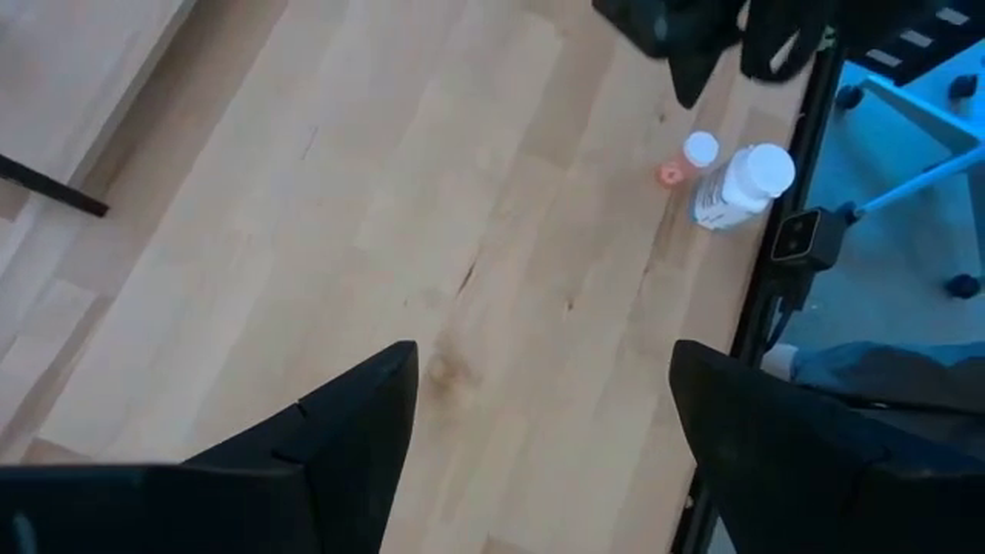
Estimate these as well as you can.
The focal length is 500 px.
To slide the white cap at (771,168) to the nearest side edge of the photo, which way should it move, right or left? Right.
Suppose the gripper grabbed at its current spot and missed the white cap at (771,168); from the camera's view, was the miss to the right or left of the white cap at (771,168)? Left.
